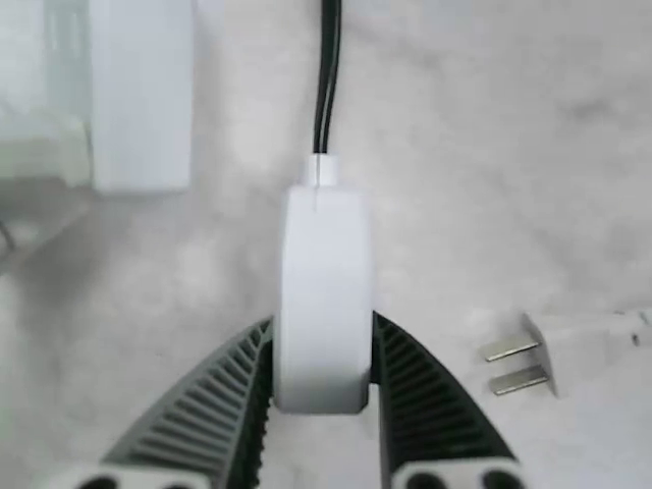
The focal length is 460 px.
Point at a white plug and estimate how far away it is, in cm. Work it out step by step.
Location: (324, 276)
Edges: (319, 413), (328, 156)
Size in pixels = √((328 − 319)² + (413 − 156)²) = 257 px
True size ≈ 5.8 cm
Depth = focal length × true size ÷ size in pixels = 460 × 5.8 ÷ 257 = 10.4 cm
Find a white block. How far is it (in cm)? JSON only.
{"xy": [137, 93], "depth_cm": 9.3}
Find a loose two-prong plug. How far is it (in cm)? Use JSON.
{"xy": [581, 351], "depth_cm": 12.6}
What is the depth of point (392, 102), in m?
0.113
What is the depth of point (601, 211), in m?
0.120
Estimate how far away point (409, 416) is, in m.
0.090
